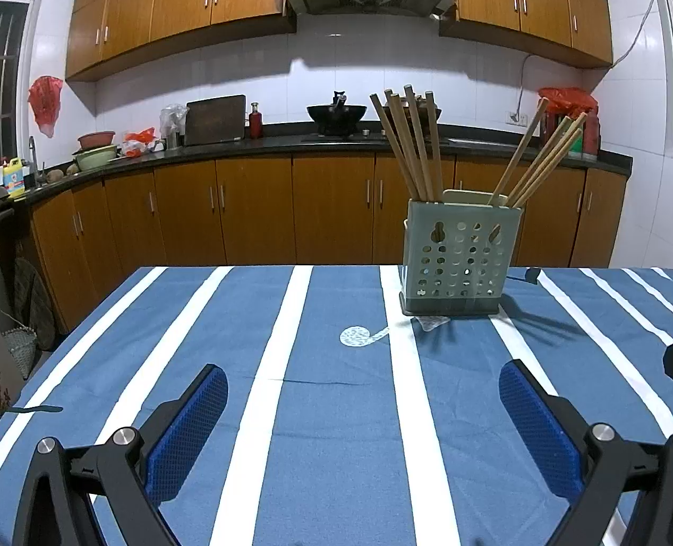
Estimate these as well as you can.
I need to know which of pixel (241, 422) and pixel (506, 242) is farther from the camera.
Looks like pixel (506, 242).

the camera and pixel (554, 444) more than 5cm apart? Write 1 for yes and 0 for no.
1

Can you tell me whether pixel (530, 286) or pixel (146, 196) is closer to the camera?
Pixel (530, 286), it seems.

